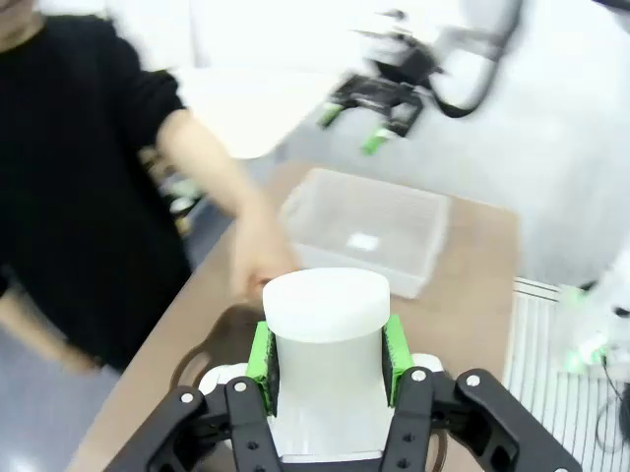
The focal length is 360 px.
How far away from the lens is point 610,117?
93.2cm

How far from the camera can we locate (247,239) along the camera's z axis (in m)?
0.445

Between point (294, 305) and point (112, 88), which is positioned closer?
point (294, 305)

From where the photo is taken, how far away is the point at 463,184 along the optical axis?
148.3cm

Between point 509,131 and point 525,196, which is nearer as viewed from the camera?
point 509,131

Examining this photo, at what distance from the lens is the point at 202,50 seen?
1.543 meters

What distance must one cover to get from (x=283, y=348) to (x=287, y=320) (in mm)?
13

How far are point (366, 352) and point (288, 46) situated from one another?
152.0cm

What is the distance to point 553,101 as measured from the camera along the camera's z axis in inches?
40.47

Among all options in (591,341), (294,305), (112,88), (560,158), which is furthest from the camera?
(560,158)

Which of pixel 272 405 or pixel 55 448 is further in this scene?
pixel 55 448

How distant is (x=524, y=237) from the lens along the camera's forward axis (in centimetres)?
152.0

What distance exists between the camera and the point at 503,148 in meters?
1.274

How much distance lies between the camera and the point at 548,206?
1.344m

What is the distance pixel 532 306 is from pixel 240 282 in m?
0.684

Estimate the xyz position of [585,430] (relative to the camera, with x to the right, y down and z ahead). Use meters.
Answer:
(0.561, 0.393, 0.506)

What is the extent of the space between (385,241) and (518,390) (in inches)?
16.33

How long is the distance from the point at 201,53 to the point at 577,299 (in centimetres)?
184.1

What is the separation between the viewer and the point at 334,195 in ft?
2.469

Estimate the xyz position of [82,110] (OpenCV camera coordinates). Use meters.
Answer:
(-0.338, -0.190, 0.417)

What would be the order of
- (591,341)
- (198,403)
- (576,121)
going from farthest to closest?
(576,121) > (591,341) > (198,403)

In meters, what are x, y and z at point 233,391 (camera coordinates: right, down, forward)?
(-0.024, 0.044, 0.096)

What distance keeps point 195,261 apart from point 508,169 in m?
1.617
